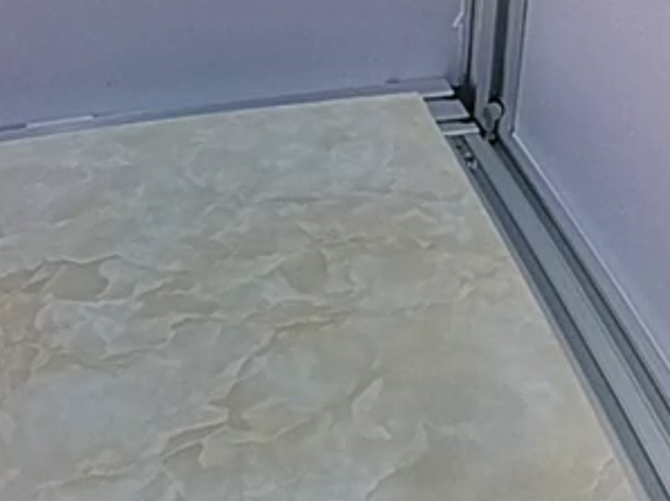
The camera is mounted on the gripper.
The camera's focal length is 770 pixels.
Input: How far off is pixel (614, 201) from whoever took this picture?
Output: 34.6 centimetres.
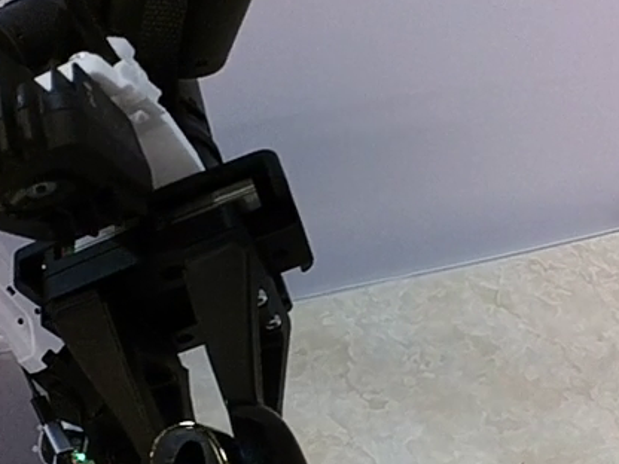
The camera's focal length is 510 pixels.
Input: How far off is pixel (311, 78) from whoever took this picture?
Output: 53.6 centimetres.
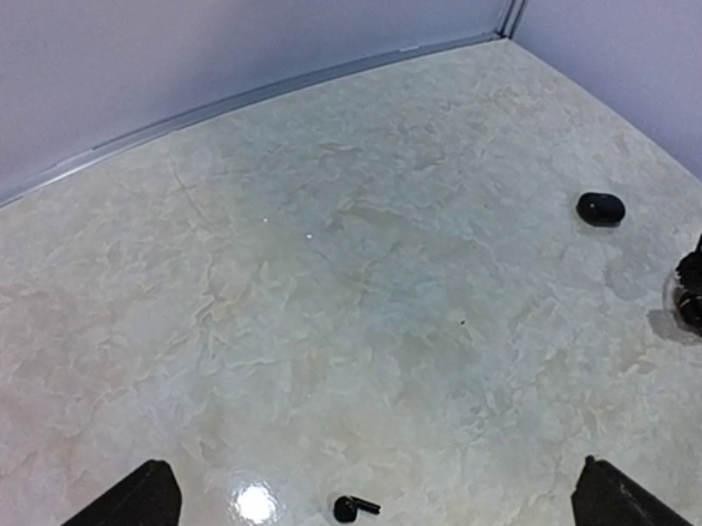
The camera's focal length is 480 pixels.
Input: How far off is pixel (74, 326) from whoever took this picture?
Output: 33.2 centimetres.
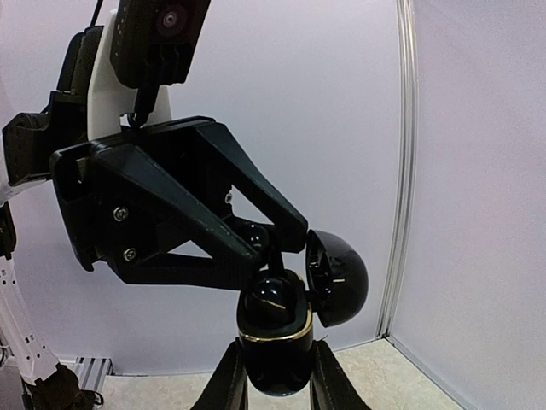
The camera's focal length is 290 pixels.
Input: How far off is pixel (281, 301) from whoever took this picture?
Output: 8.6 centimetres.
